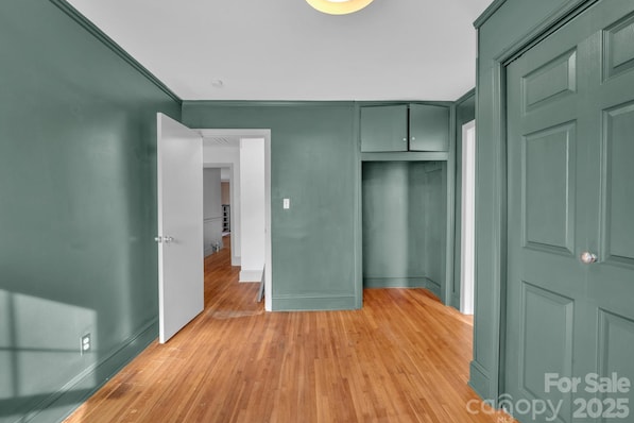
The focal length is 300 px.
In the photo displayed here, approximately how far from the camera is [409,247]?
420 cm

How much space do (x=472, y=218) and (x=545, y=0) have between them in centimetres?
226

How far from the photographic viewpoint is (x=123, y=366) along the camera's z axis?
2244 mm

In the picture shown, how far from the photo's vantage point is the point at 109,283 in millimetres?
2125

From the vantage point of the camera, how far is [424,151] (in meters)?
3.47

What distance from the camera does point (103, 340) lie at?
204cm

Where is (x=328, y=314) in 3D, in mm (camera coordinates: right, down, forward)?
(129, 1138, 3348)

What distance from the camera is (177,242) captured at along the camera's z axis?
2.78 m

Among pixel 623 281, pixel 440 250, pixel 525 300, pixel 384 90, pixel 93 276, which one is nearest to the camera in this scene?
pixel 623 281

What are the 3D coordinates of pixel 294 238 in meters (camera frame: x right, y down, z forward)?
(-0.26, 0.31, 3.46)

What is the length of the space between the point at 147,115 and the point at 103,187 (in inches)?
34.6

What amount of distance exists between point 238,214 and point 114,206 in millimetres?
3502

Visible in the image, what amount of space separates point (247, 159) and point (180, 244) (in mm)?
2300

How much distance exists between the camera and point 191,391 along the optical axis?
196cm

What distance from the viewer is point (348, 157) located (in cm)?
346

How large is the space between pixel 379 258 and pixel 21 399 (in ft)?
11.8

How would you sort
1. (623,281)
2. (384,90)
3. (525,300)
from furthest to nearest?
1. (384,90)
2. (525,300)
3. (623,281)

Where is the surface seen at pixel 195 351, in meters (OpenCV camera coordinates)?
(-1.01, 1.16, 2.50)

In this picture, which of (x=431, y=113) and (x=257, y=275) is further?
(x=257, y=275)

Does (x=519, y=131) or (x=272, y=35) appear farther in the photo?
(x=272, y=35)

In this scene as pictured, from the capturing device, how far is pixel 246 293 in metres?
4.07

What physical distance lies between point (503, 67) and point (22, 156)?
262 cm

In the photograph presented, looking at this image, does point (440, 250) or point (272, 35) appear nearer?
point (272, 35)
